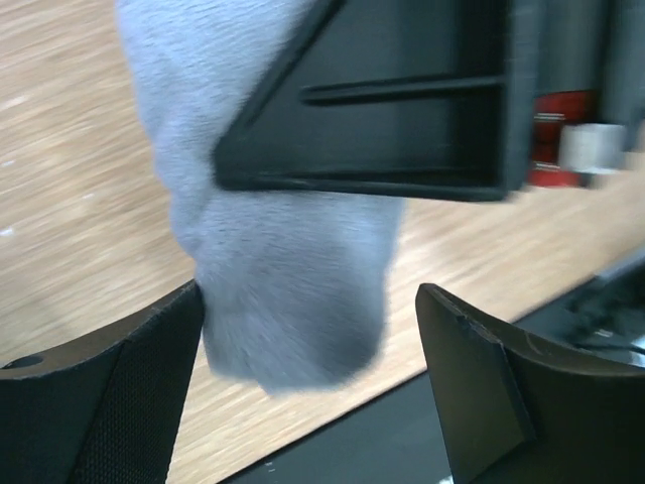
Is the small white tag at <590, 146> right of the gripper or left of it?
right
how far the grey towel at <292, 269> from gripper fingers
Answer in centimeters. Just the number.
3.2
